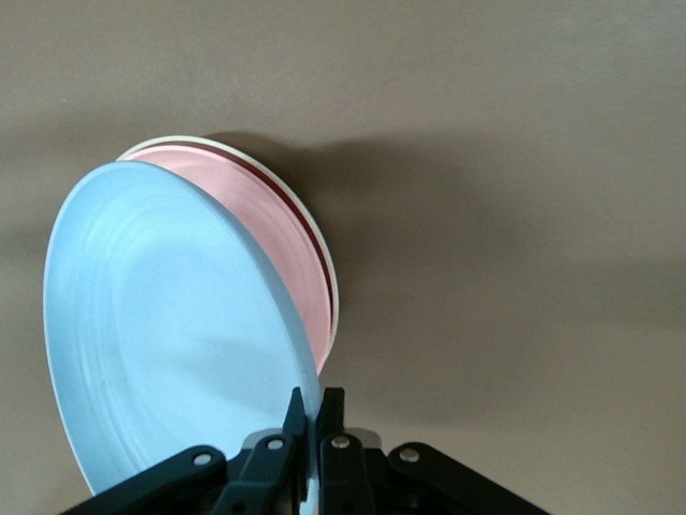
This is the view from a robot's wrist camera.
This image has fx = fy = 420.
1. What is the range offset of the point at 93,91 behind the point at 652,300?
~6.5 centimeters.
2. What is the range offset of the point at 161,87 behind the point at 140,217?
~7.9 centimeters.
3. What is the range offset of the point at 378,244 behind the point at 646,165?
~5.9 centimeters.
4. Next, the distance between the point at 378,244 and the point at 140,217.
~13.9 centimeters.
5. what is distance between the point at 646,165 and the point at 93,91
~35.4 centimeters.
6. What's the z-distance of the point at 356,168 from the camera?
~25.6 centimeters.
